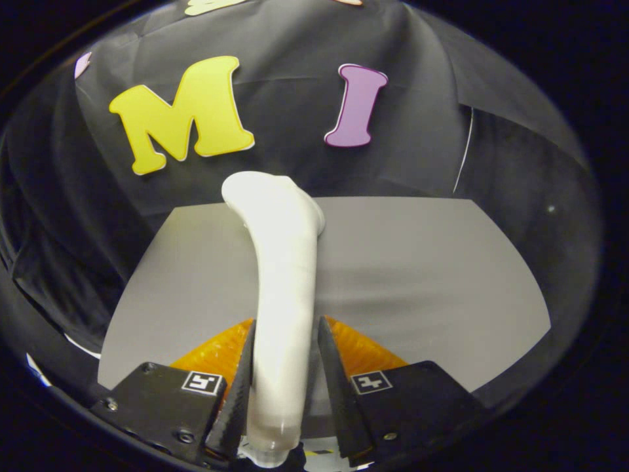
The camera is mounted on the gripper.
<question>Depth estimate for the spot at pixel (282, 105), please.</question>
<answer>Its depth is about 43.4 centimeters.</answer>
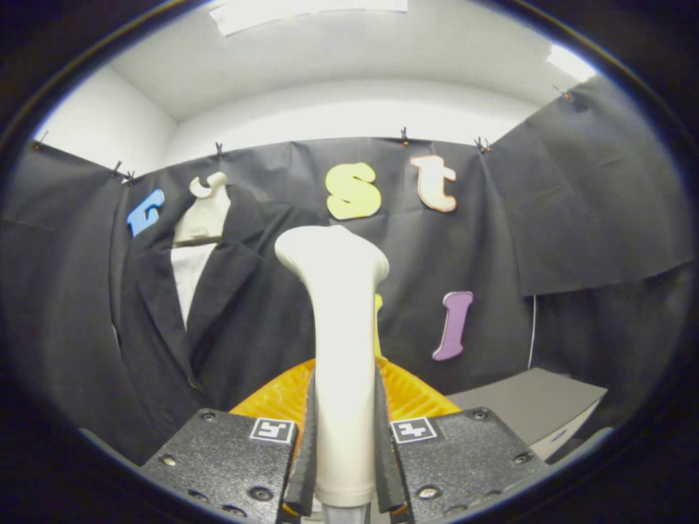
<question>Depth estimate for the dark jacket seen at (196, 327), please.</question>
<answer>Its depth is about 24.4 centimeters.</answer>
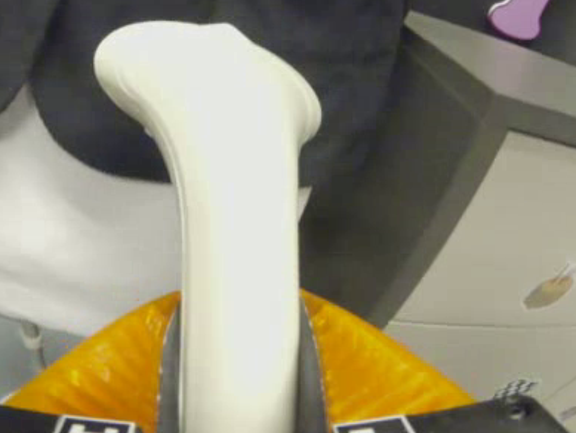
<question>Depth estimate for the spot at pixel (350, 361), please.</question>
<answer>Its depth is about 11.3 centimeters.</answer>
